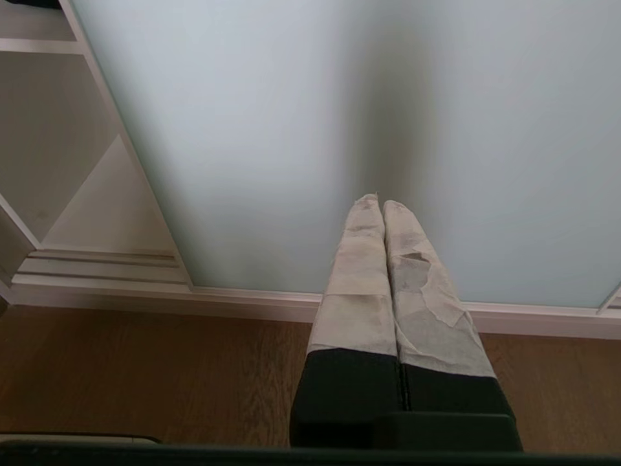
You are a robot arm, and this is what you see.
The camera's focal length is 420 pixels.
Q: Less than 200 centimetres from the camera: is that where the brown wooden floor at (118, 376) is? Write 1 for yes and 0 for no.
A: 1
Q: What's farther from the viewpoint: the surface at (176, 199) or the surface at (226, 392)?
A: the surface at (226, 392)
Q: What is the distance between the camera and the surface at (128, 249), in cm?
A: 93.9 centimetres
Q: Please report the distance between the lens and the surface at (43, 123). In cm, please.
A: 93.9 centimetres
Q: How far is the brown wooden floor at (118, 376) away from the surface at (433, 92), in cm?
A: 74.8 centimetres
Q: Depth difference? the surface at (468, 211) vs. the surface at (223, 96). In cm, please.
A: 10.7 centimetres
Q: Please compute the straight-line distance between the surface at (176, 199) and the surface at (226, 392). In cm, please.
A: 36.9 centimetres
